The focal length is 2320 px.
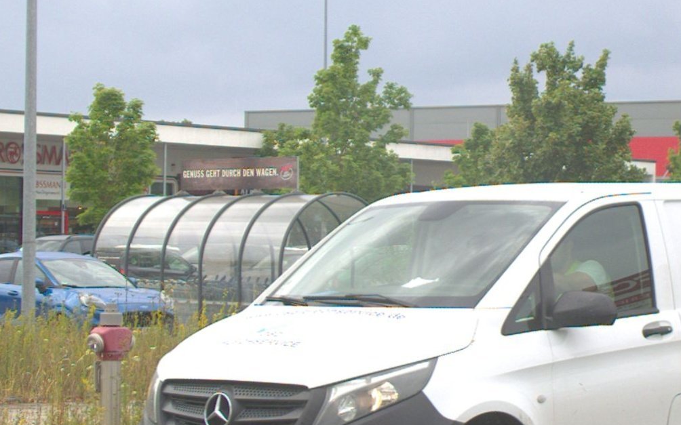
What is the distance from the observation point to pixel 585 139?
115 feet

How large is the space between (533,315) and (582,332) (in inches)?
10.1

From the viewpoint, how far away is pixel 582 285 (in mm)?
11545

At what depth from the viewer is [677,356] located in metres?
11.8

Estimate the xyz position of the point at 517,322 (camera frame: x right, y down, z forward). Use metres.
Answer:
(0.86, 0.53, 11.25)

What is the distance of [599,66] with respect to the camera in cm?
3618

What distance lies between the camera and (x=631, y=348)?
1157cm

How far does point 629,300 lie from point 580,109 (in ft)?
77.8

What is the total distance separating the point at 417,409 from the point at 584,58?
25.7 metres

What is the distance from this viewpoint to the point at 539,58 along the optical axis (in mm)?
36197

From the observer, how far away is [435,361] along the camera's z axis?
36.1ft

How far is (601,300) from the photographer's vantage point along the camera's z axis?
11521mm

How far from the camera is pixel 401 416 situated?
1094cm

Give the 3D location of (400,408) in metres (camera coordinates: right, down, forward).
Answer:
(0.28, 0.92, 10.91)

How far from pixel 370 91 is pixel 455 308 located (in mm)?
41272

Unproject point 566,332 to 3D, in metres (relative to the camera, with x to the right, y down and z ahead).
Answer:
(1.10, 0.58, 11.30)
